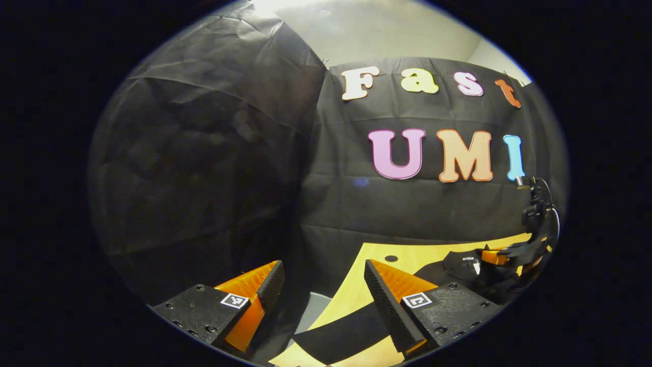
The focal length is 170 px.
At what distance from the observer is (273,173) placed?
578mm

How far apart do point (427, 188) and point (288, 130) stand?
0.730 m

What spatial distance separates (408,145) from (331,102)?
1.934 feet

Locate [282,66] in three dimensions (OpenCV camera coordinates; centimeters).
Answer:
(-18.0, -55.7, 47.3)

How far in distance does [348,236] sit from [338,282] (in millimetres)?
413

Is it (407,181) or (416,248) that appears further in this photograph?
(407,181)

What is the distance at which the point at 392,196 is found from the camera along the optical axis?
2.575 ft

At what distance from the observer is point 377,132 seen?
2.659 ft

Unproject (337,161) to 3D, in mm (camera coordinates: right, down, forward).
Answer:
(67, -155, 927)

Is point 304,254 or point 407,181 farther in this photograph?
point 304,254

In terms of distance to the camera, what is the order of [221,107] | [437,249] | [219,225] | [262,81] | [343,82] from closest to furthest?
1. [221,107]
2. [219,225]
3. [262,81]
4. [437,249]
5. [343,82]

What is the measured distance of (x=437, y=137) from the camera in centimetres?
64.4

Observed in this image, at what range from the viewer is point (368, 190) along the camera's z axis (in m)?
0.846

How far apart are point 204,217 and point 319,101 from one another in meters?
1.004

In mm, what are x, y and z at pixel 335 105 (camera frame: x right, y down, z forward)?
(61, -586, 930)

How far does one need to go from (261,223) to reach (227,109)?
1.414 ft

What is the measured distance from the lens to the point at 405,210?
0.756 meters

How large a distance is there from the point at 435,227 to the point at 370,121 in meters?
0.749

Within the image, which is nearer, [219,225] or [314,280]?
[219,225]

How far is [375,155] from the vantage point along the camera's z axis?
0.824 metres

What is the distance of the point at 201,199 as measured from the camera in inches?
11.41

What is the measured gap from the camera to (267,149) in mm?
522

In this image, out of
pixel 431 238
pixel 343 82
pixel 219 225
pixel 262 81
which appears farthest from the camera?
pixel 343 82
